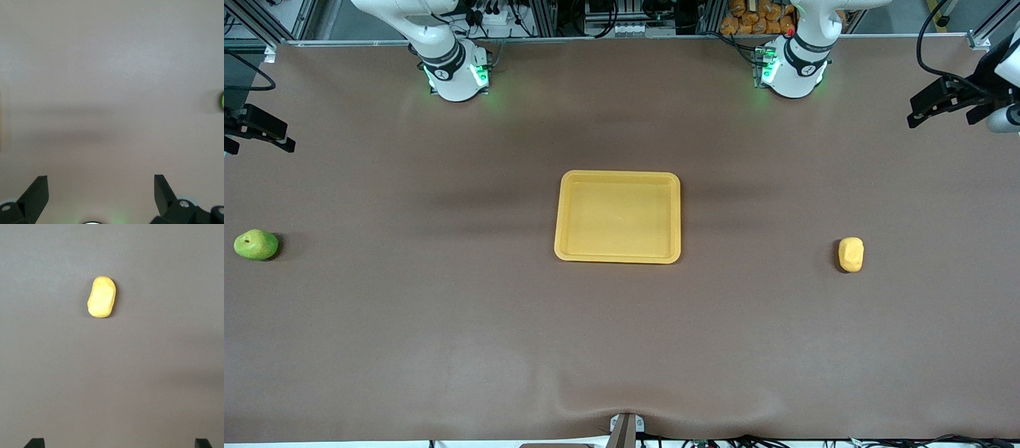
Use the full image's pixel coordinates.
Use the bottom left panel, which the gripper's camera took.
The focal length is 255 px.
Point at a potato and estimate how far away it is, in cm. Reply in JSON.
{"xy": [102, 297], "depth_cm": 56.6}
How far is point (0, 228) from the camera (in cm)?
58.7
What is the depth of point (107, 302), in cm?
56.8
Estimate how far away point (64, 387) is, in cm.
67.1
